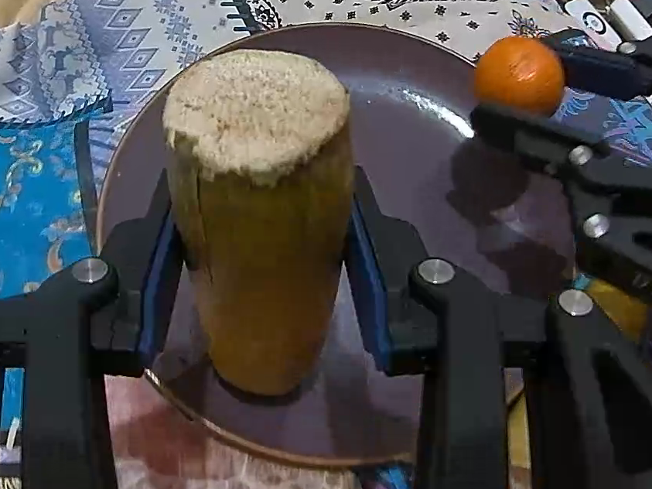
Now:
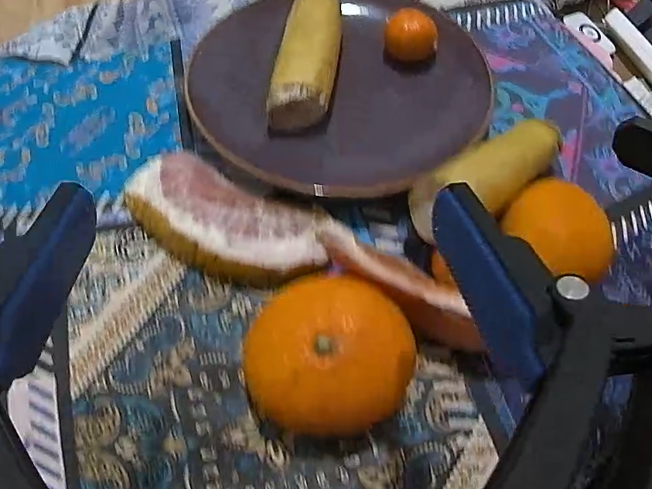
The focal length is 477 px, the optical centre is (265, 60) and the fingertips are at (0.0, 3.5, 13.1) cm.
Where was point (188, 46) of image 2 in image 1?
[105, 132]
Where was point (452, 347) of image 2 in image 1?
out of view
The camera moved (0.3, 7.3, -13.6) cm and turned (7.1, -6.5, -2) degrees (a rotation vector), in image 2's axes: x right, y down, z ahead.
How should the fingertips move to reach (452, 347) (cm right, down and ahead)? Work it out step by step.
Same point in image 1: out of view, so can't triangulate
Depth by eye ≈ 17.6 cm
Right of the camera ≈ 8.5 cm
Down from the camera ≈ 13.1 cm
Offset = (right, down, depth) - fingertips = (8.5, 13.1, 17.6) - (0.0, 3.5, 13.1) = (8.5, 9.6, 4.5) cm
Between the fingers? no
